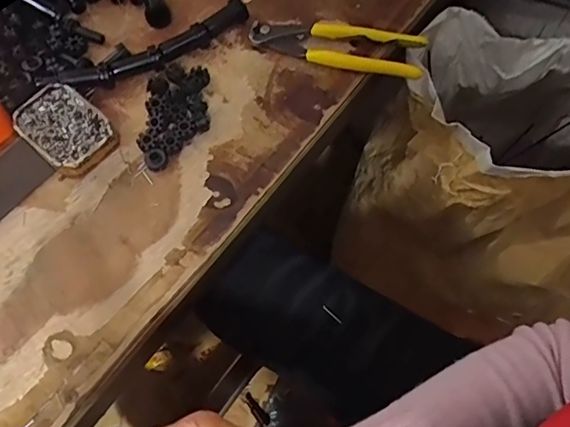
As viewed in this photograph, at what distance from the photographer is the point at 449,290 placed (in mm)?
622

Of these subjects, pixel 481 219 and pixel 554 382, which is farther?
pixel 481 219

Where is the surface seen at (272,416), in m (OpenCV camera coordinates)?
(-0.026, 0.416, 0.999)

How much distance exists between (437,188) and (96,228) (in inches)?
13.27

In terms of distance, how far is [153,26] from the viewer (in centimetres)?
48.0

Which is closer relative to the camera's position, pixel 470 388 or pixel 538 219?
pixel 470 388

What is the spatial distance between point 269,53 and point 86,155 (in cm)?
19.1

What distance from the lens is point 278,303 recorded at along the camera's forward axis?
1.437ft

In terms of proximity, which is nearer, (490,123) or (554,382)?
(554,382)

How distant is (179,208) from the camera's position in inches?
16.09

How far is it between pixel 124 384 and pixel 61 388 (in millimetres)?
712

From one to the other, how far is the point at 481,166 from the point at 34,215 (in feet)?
1.27

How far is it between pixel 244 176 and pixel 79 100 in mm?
165

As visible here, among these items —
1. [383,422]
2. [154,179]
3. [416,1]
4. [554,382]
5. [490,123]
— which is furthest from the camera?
[490,123]

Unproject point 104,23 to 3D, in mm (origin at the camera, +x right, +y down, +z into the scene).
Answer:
(-181, -191, 490)

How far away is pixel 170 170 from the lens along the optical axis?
42.4 cm

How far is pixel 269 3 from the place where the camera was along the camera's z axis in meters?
0.51

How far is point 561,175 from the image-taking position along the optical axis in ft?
1.30

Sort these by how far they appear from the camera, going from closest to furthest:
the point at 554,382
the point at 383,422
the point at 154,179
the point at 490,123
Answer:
the point at 383,422
the point at 554,382
the point at 154,179
the point at 490,123

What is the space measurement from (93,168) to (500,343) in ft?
1.18

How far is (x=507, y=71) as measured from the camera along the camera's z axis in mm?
518

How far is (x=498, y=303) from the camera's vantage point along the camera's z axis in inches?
23.28

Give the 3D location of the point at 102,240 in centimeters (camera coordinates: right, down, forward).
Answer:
(-15.1, 2.2, 40.1)
